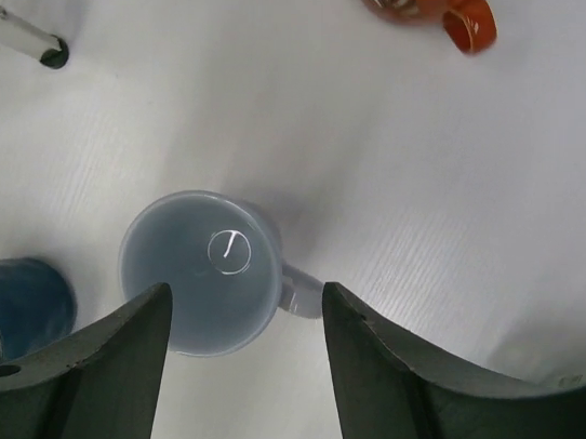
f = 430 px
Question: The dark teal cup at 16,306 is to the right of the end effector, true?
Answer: no

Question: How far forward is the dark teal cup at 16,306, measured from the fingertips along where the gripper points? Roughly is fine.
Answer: It's 6 centimetres.

